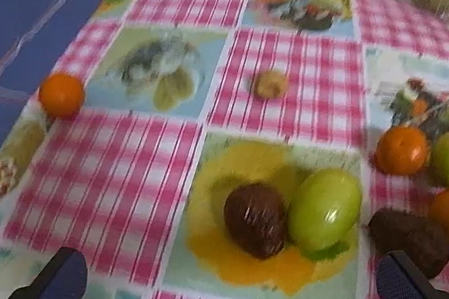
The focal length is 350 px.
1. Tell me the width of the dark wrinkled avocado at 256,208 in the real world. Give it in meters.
Somewhere near 0.034 meters.
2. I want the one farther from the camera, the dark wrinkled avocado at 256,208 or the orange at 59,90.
I'd go with the orange.
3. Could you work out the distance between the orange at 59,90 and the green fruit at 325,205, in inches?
8.3 inches
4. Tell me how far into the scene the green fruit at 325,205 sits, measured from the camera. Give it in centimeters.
18.2 centimeters, roughly.
